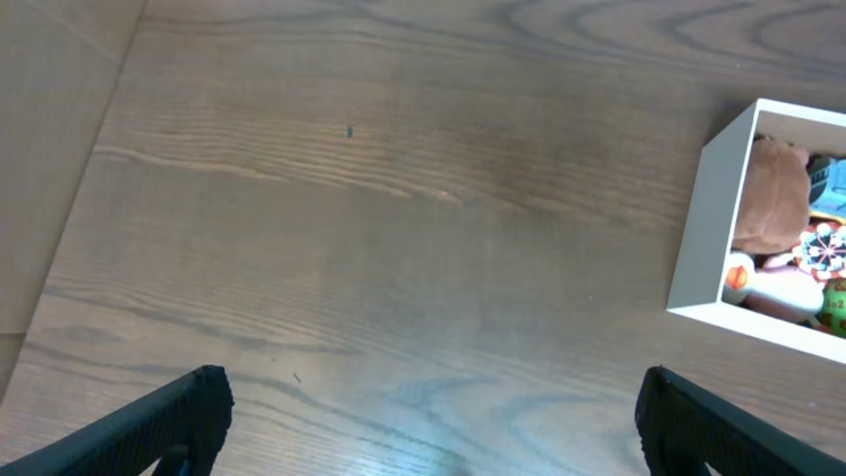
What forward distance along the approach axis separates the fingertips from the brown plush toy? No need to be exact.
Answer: Around 27 cm
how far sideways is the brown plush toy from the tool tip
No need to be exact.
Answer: Right 30 cm
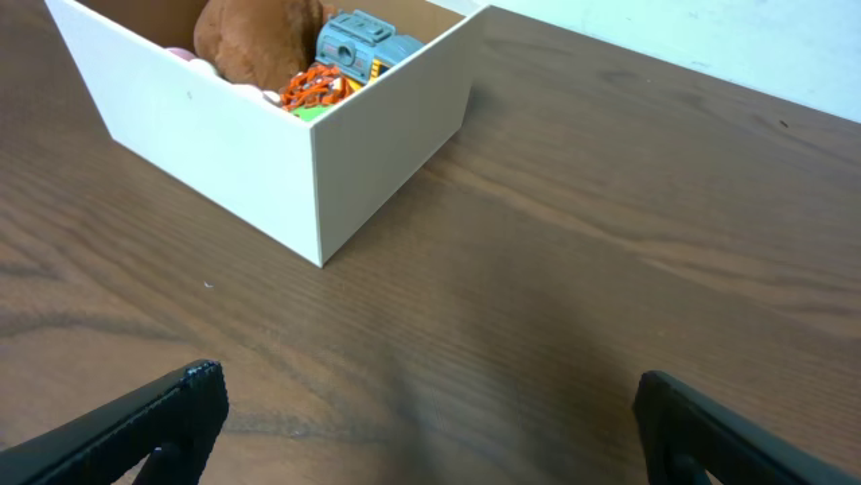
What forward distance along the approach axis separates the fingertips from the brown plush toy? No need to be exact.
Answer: Around 25 cm
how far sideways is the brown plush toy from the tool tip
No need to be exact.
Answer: Left 12 cm
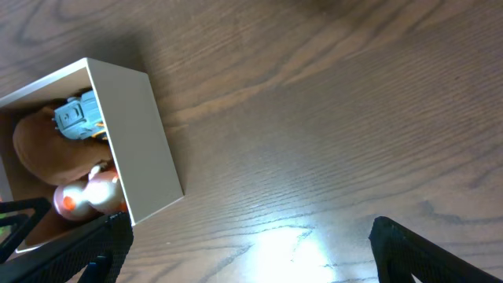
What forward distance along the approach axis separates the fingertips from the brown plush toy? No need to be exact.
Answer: Around 21 cm
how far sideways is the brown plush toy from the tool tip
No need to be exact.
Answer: Left 24 cm
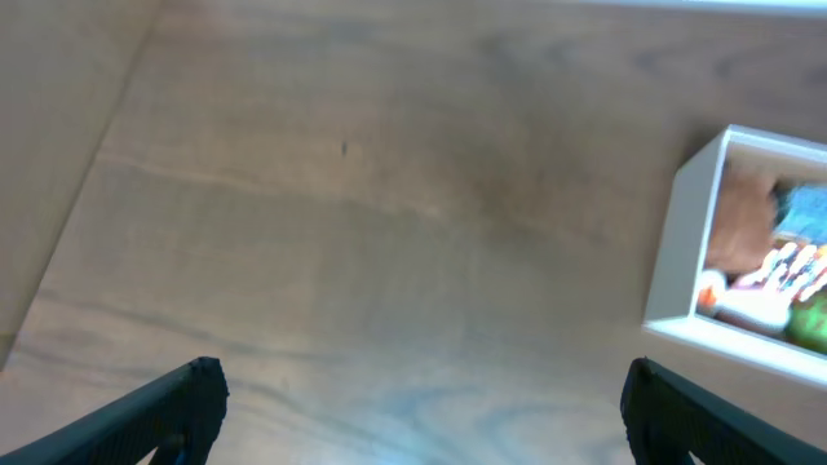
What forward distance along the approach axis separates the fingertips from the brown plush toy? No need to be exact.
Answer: Around 27 cm
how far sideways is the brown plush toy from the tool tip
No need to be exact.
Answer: Right 30 cm
